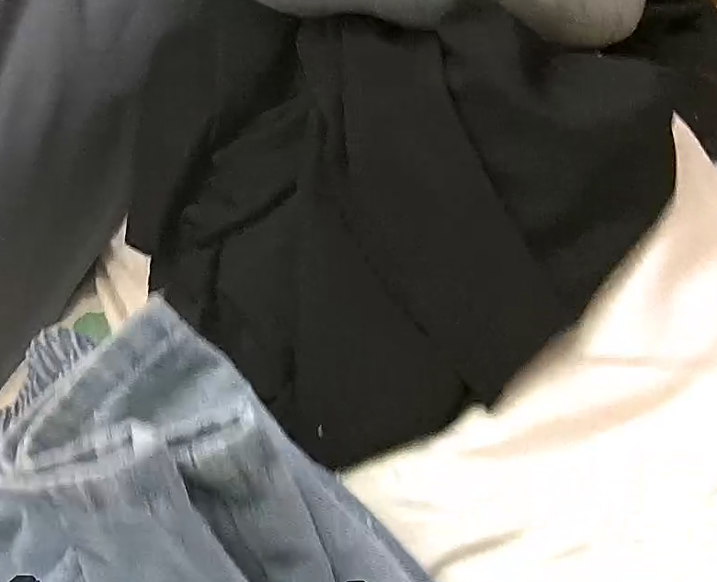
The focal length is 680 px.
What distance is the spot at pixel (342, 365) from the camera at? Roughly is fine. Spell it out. Two hundred seventy-six millimetres.
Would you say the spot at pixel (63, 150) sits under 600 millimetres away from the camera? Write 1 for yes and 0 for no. 1
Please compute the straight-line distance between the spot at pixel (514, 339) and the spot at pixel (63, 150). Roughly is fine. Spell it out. Two hundred fifty-two millimetres.
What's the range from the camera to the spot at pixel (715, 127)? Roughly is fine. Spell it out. Three hundred twenty-eight millimetres.
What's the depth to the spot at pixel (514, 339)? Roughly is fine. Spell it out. Two hundred fifty-nine millimetres.
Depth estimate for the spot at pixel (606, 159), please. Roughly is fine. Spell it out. Two hundred forty-eight millimetres.
